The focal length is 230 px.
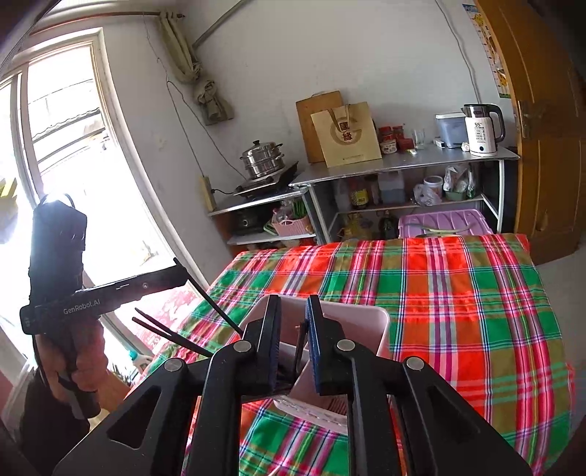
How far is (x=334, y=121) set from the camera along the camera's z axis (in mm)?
1024

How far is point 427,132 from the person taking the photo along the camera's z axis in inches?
41.73

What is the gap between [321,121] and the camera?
1.044 m

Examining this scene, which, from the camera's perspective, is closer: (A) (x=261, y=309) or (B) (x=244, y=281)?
(A) (x=261, y=309)

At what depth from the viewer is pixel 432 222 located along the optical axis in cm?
108.0

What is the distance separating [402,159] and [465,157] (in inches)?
12.72

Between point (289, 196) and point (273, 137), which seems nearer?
point (289, 196)

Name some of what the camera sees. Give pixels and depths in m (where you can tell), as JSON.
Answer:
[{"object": "window", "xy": [73, 147]}, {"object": "bin", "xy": [366, 313], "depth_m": 0.193}]

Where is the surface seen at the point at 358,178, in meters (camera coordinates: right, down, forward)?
(0.408, -0.411, 1.301)

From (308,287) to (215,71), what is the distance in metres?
1.750

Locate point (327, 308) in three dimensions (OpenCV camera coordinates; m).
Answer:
(0.036, 0.063, 0.220)

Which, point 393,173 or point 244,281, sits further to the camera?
point 393,173

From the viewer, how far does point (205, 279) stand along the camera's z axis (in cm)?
144.2

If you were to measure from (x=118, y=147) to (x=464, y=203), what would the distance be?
2118 millimetres

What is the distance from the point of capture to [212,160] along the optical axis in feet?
4.783

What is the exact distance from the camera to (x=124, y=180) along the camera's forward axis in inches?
43.89

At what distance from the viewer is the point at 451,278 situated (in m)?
0.326

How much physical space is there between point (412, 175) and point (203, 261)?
57.52 inches
